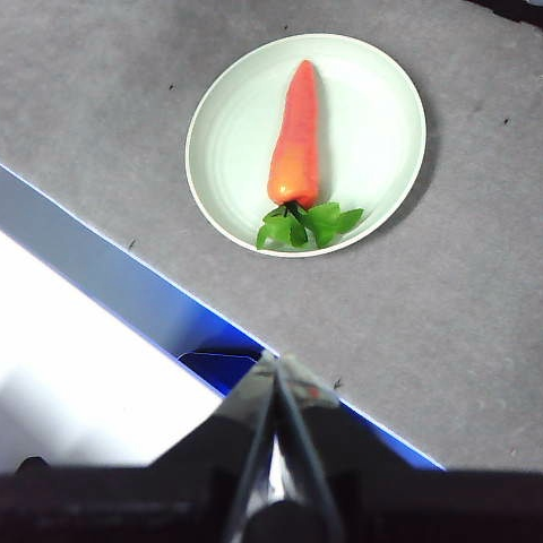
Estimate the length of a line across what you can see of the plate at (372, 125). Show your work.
Actual size ≈ 19.7 cm
Opposite edges: (186, 145), (424, 145)
Apparent size = 424 - 186 = 238 px
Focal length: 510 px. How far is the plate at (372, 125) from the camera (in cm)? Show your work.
Depth = focal length · actual size / apparent size = 510 · 19.7 / 238 = 42.2 cm
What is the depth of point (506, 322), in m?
0.368
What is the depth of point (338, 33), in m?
0.463
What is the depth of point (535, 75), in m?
0.409
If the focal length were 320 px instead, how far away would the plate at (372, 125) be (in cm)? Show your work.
Depth = focal length · actual size / apparent size = 320 · 19.7 / 238 = 26.5 cm
